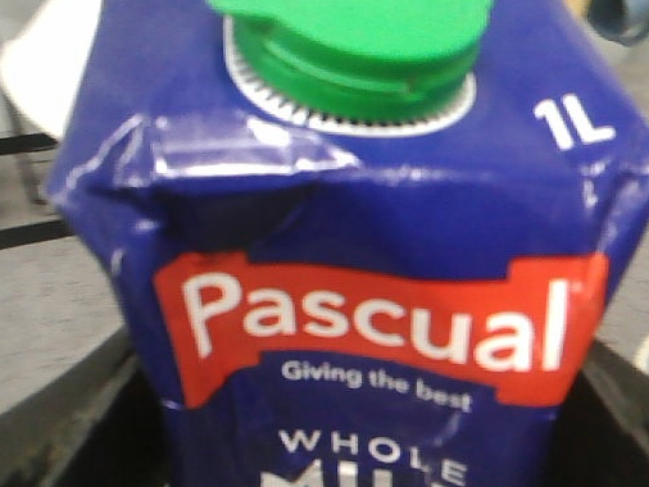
Q: depth from camera for the surface at x=413, y=388
A: About 7.5 cm
Q: So how far away from us is the surface at x=317, y=381 in this picture?
A: About 7.5 cm
Q: What's the camera depth reading for the surface at x=427, y=310?
A: About 6.7 cm
Q: How far back from the lens is the surface at x=511, y=71?
A: About 6.8 cm
